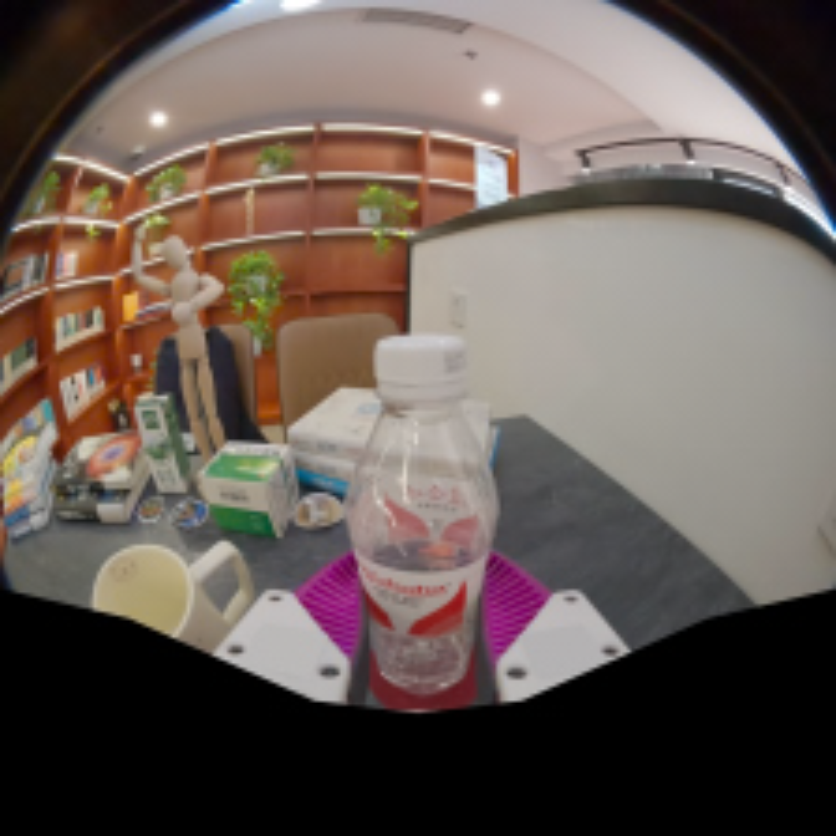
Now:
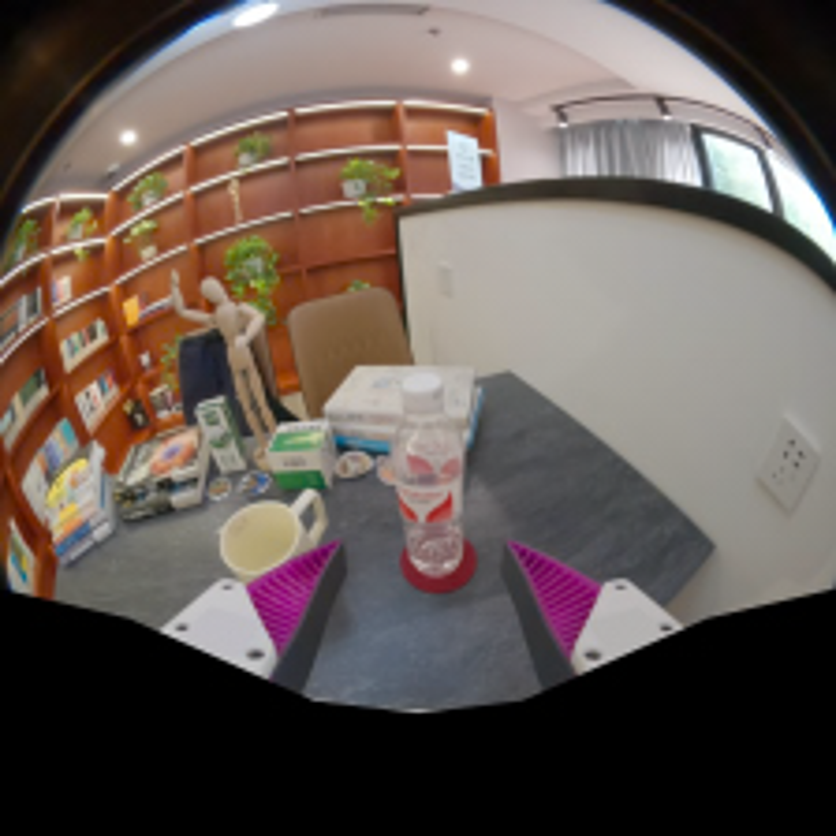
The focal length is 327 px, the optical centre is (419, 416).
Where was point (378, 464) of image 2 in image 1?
[349, 515]
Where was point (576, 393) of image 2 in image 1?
[614, 443]
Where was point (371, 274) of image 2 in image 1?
[377, 308]
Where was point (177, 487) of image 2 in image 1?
[106, 495]
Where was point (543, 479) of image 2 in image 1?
[577, 553]
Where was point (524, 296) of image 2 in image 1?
[554, 323]
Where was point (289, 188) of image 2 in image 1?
[304, 206]
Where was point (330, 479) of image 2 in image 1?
[281, 527]
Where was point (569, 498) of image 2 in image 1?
[612, 579]
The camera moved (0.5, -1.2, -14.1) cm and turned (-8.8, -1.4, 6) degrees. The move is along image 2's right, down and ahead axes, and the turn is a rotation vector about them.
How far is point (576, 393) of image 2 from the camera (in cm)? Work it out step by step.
Same point in image 1: (614, 443)
Lens distortion: too large to triangulate
Depth ≈ 53.7 cm
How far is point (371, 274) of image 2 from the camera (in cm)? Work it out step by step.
Same point in image 1: (377, 308)
Lens distortion: too large to triangulate
Depth ≈ 236.7 cm
